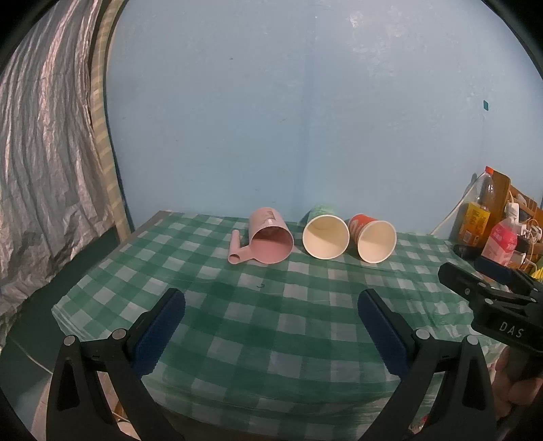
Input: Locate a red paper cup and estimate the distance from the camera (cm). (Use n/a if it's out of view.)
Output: 373,237, 37.6 centimeters
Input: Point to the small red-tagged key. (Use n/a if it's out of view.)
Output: n/a
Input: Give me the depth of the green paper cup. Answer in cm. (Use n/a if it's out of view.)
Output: 38.9 centimeters
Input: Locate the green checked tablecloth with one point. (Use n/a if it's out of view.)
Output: 272,322
